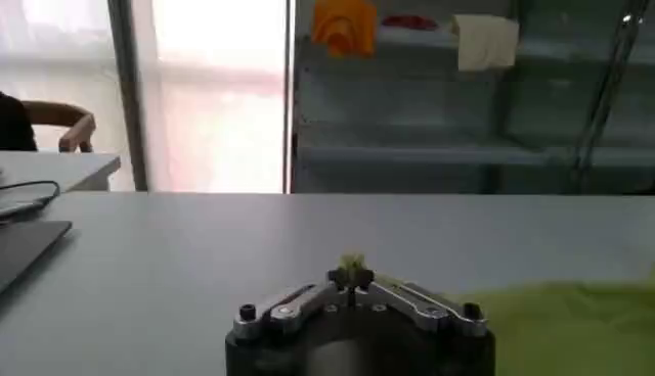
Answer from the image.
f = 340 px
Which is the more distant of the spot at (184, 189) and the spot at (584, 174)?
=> spot at (184, 189)
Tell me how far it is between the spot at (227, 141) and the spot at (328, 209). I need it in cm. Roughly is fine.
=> 124
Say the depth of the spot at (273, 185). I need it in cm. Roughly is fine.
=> 169
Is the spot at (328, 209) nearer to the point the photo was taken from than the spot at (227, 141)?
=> yes
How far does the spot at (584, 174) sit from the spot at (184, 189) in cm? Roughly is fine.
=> 166
